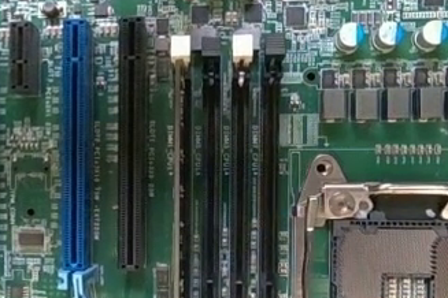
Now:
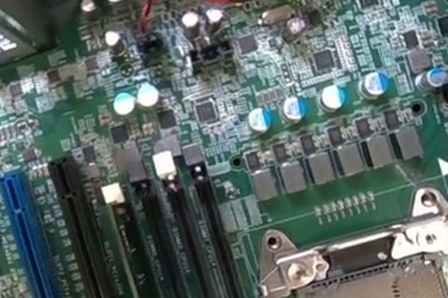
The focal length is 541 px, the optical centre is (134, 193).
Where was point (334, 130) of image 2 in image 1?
[422, 71]
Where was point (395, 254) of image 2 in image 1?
[445, 214]
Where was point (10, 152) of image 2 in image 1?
[82, 3]
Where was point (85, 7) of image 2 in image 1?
out of view
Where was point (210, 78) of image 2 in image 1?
out of view
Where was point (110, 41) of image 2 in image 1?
out of view
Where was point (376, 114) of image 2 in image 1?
out of view
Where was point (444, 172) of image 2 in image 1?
out of view
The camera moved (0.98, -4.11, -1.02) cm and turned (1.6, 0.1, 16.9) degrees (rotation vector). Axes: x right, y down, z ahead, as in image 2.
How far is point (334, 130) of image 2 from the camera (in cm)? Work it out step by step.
Match in image 1: (422, 71)
Lens distortion: small
With the camera's turn undone = (422, 71) rotated by (-1.6, -0.1, -16.9) degrees = (373, 9)
Shift in y = 9 − 130 = -121 px
Pixels from centre = 9 − 193 = -184 px
Depth = (focal length × move down − pixels from centre × move ahead) ÷ shift = (541 × (-4.11) − (-184) × (-1.02)) ÷ (-121) = (-2223.51 − 187.68) ÷ (-121) = -2411.19 ÷ (-121) = 19.9 cm
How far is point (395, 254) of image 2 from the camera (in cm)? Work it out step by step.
Match in image 1: (445, 214)
Lens distortion: small
With the camera's turn undone = (445, 214) rotated by (-1.6, -0.1, -16.9) degrees = (438, 138)
Shift in y = 138 − 254 = -116 px
Pixels from centre = 138 − 193 = -55 px
Depth = (focal length × move down − pixels from centre × move ahead) ÷ shift = (541 × (-4.11) − (-55) × (-1.02)) ÷ (-116) = (-2223.51 − 56.1) ÷ (-116) = -2279.61 ÷ (-116) = 19.7 cm
